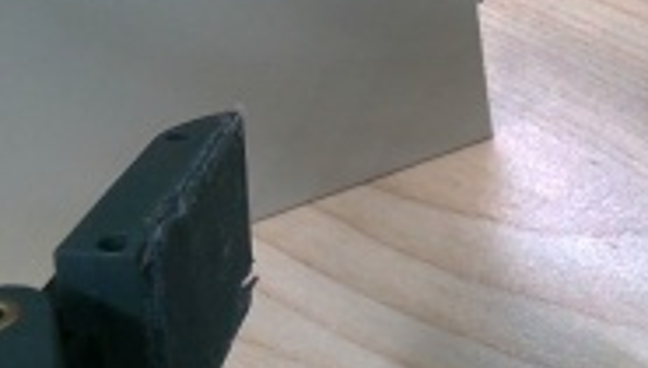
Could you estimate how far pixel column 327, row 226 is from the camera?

Roughly 6.1 inches from the viewpoint.

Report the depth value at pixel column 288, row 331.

It's roughly 5.8 inches from the lens.

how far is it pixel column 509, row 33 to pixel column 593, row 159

They're about 1.4 inches apart.

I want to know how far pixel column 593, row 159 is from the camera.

I'd estimate 5.7 inches.

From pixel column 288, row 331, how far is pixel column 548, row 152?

They're about 2.4 inches apart.

